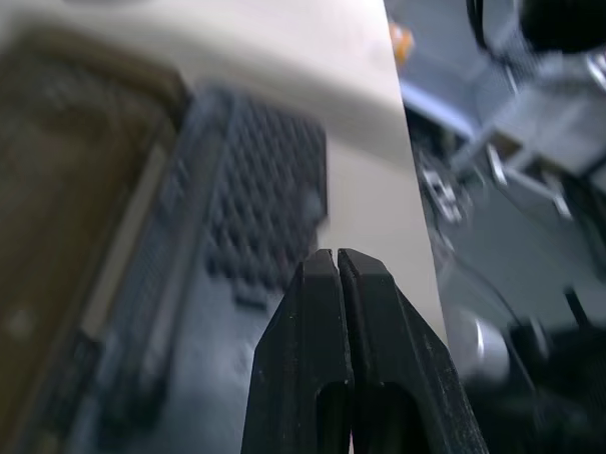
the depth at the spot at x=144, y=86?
8.1 inches
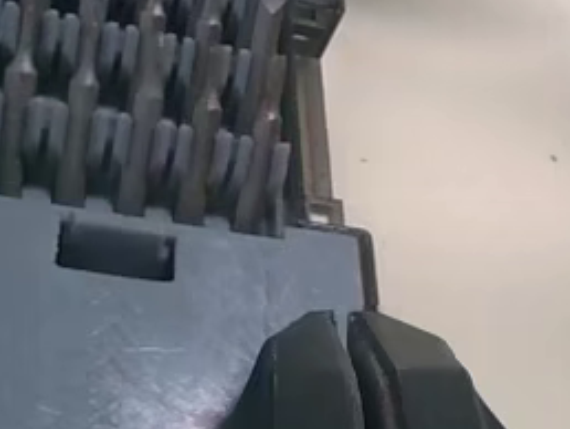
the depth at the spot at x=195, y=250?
4.1 inches
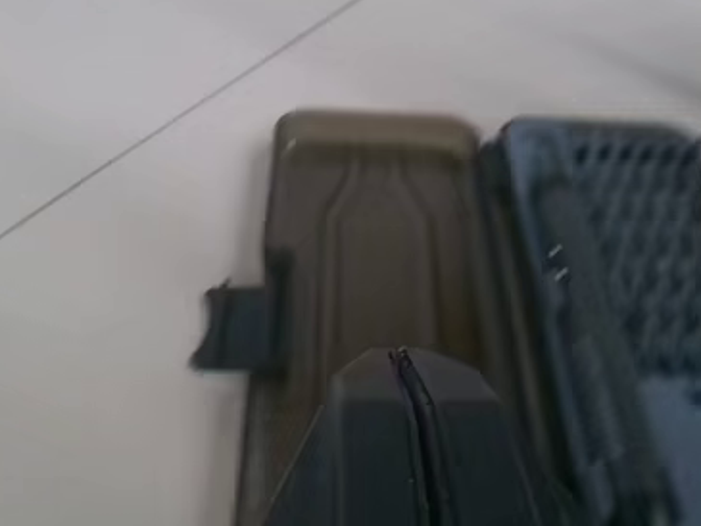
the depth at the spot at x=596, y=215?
10.6 inches
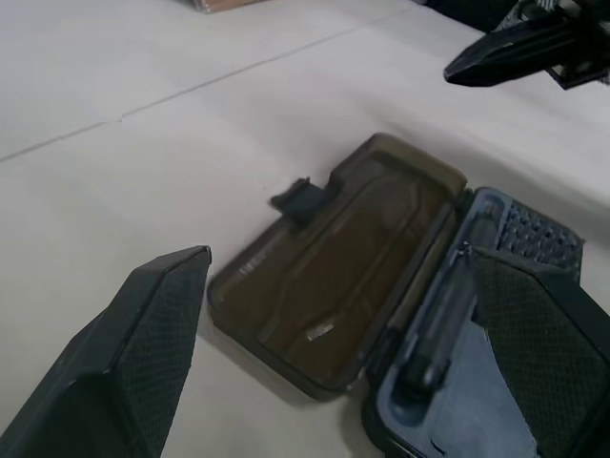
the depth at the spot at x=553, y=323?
2.7 inches
